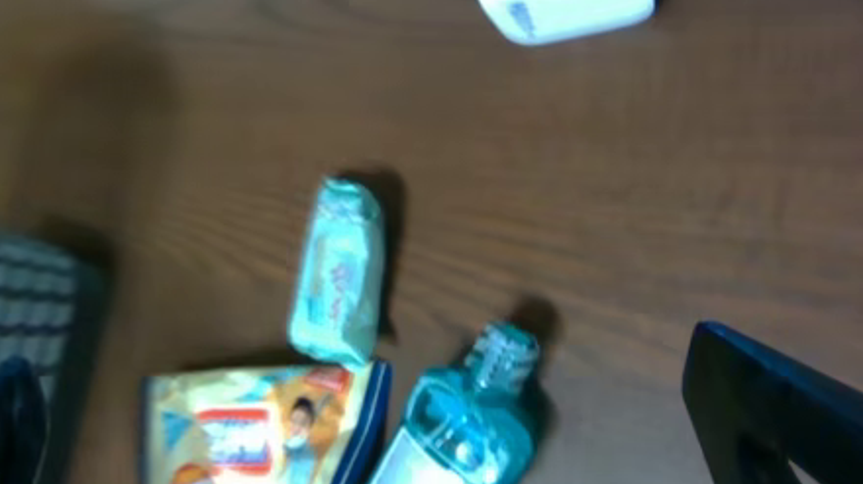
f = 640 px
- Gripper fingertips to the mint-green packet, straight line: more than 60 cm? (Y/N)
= N
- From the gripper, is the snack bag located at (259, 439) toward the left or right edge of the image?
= left
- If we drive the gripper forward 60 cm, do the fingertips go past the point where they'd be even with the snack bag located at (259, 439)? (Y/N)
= Y
